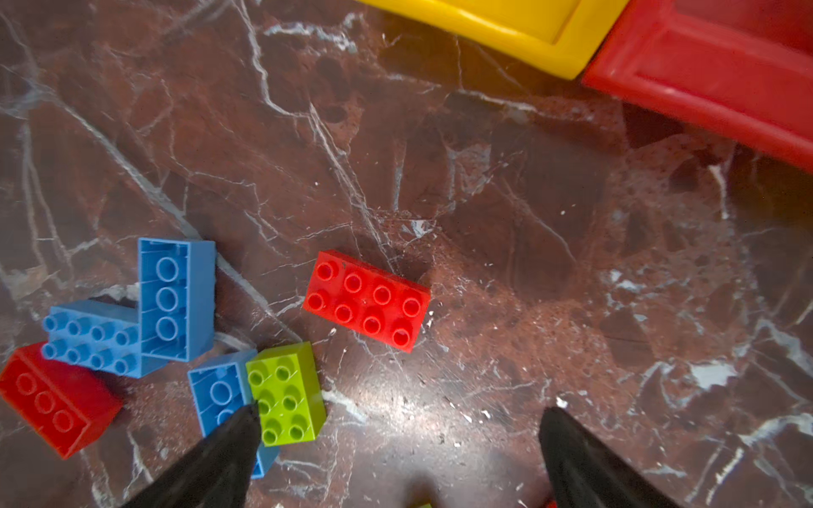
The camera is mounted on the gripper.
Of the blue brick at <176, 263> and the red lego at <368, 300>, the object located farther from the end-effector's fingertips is the blue brick.
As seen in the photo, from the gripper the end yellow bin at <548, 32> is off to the right.
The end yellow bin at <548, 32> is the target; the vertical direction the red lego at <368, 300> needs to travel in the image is up.
